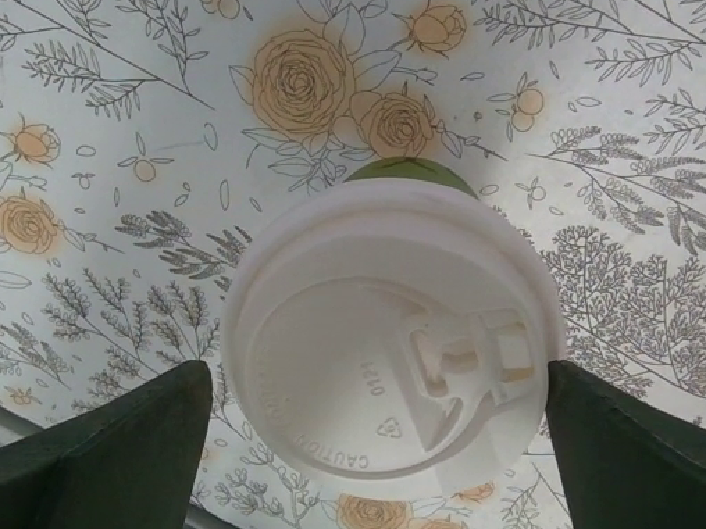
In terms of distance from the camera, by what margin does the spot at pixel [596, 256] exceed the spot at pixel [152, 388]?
12.7cm
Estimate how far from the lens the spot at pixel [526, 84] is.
22.7cm
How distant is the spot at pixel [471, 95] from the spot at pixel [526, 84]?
2.1cm
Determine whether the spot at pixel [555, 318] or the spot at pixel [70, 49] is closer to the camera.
the spot at pixel [555, 318]
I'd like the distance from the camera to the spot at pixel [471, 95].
23.1cm
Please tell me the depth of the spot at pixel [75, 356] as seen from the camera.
30.0cm
